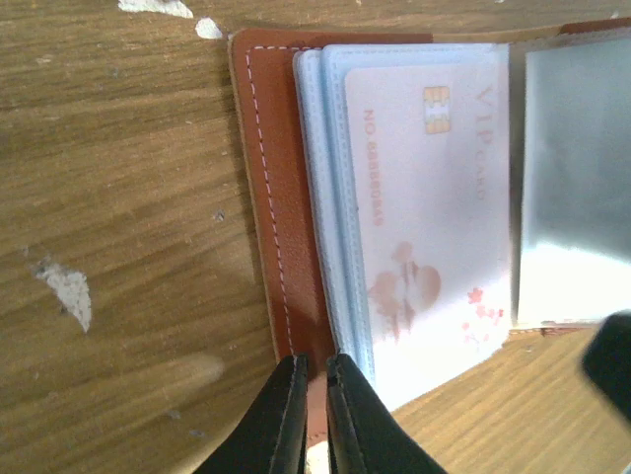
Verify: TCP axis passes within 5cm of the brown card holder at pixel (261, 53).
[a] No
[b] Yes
a

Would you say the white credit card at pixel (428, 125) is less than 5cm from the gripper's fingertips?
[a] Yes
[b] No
b

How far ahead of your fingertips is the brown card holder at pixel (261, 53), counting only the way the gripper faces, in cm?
1.8cm

